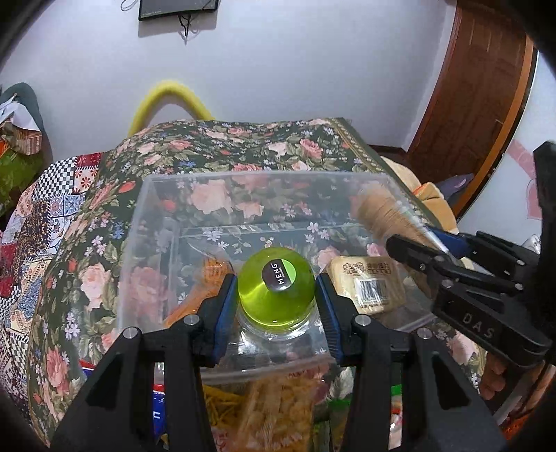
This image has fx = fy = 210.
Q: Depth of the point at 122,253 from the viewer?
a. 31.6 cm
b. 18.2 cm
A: b.
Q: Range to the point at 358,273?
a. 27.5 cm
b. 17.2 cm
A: b.
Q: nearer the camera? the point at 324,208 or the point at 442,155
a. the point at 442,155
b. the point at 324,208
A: b.
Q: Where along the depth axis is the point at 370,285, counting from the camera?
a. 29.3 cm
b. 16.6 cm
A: b.
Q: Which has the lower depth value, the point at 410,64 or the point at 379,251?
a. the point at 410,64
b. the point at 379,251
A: b.
